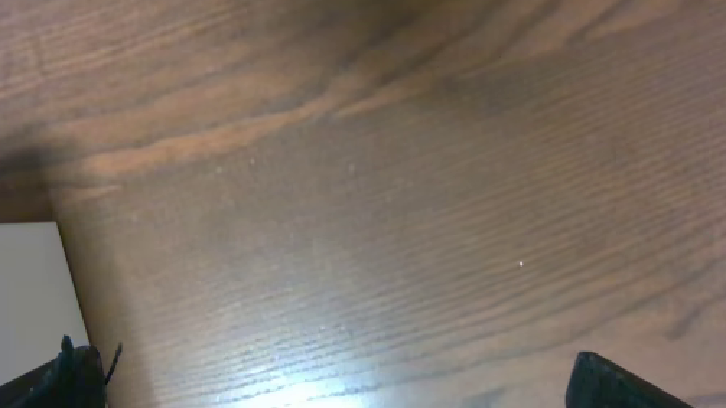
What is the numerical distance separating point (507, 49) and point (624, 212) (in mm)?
118

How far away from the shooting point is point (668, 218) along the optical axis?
28.1 cm

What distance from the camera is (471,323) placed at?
0.281 meters

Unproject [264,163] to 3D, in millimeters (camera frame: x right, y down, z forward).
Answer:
(-60, -25, 285)

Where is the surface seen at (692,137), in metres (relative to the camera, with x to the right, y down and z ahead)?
(0.190, -0.038, 0.281)

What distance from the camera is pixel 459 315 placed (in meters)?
0.281

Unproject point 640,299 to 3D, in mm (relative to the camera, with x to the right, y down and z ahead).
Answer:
(161, 56, 280)

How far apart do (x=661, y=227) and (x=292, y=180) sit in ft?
0.716

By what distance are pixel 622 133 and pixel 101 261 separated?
1.071ft

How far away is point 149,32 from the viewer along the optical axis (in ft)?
0.948

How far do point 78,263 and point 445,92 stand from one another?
0.828ft

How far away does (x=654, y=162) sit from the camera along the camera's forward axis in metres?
0.281

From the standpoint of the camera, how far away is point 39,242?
0.867ft

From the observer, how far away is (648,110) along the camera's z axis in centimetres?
28.2

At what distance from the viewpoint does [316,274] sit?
283 millimetres

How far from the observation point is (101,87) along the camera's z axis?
289 mm

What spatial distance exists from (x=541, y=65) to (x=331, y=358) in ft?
0.706

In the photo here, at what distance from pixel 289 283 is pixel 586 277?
17.6 centimetres
